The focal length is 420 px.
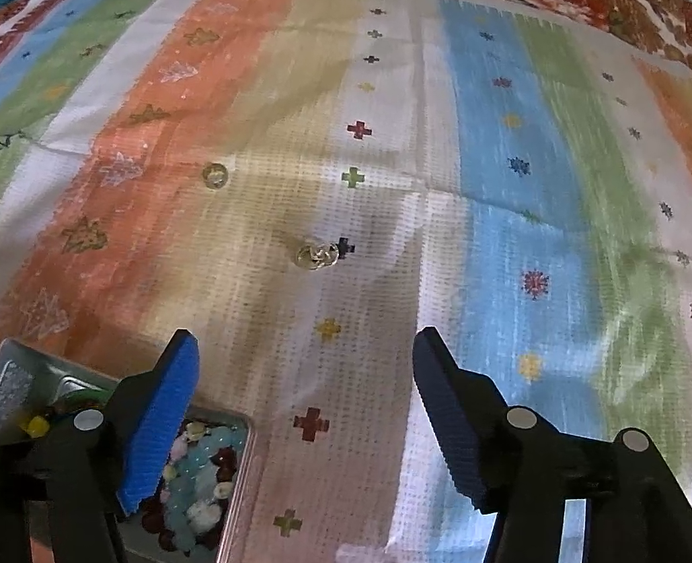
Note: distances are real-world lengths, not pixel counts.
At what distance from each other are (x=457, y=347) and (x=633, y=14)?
0.724 meters

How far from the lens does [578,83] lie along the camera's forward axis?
0.399 m

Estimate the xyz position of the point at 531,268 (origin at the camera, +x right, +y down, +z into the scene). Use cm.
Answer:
(12.9, -0.7, 26.8)

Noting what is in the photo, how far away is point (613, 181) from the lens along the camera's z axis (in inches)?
12.72

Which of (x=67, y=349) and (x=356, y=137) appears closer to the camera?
(x=67, y=349)

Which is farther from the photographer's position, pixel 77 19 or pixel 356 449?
pixel 77 19

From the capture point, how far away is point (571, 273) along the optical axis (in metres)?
0.269

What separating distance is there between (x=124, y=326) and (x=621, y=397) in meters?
0.331

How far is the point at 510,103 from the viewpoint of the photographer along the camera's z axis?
35.5cm

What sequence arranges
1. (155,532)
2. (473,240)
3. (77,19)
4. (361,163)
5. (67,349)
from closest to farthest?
(155,532) < (67,349) < (473,240) < (361,163) < (77,19)

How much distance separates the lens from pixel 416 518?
18.4 cm

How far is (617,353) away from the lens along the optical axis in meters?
0.245

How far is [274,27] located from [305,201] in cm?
24.8

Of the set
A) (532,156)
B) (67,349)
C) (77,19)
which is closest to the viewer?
(67,349)

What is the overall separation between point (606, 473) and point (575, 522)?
0.610ft

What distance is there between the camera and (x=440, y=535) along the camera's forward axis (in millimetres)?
185

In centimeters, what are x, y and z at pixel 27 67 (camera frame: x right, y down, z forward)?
(-38.9, -25.4, 34.3)

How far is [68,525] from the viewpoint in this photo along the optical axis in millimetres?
48

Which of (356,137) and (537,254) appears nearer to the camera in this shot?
(537,254)

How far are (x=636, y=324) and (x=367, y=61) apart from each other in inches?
13.18

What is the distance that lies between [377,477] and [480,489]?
0.136 meters

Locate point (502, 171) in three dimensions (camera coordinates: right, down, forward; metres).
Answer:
(0.128, -0.086, 0.310)

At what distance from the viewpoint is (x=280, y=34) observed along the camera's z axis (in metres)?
0.378
